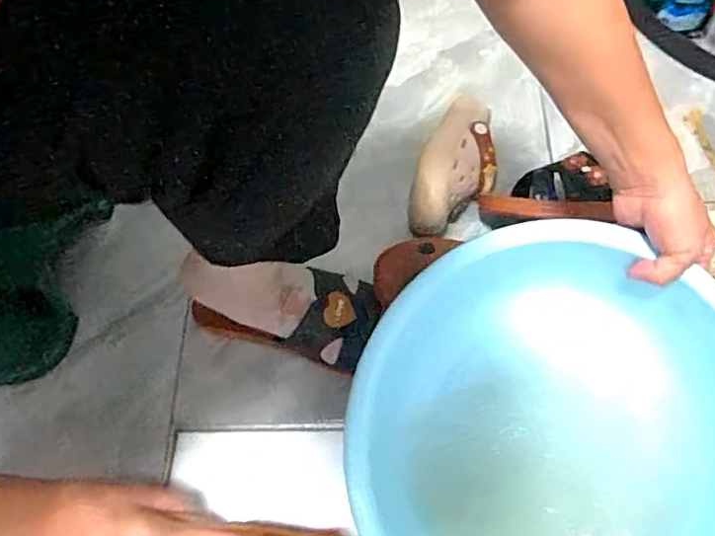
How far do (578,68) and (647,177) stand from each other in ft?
0.32

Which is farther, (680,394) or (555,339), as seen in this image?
(555,339)

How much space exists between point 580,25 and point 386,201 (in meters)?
0.34

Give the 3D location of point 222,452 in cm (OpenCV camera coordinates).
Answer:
(-12.3, 17.5, 54.1)

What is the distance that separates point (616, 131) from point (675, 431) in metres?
0.25

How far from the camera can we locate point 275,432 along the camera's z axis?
1.788 ft

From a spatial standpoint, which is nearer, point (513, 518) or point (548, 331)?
point (513, 518)

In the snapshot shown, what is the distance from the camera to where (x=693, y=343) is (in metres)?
0.42

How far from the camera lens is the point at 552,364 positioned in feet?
1.64

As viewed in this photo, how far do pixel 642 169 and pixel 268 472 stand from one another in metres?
0.41

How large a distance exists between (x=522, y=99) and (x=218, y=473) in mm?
561

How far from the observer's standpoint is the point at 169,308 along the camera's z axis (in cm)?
60.7

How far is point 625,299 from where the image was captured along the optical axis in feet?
1.54

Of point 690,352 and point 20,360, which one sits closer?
point 690,352

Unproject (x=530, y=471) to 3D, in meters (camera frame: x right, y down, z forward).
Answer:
(0.153, 0.180, 0.470)

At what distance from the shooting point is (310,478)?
1.710 ft

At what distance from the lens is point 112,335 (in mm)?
603

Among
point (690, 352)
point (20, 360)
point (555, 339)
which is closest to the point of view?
point (690, 352)

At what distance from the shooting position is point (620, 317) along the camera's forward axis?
1.541ft

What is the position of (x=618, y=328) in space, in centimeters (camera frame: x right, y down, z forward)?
(23.2, 5.4, 47.2)

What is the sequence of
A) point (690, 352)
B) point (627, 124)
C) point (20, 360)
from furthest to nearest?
point (20, 360)
point (690, 352)
point (627, 124)

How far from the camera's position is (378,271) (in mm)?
542
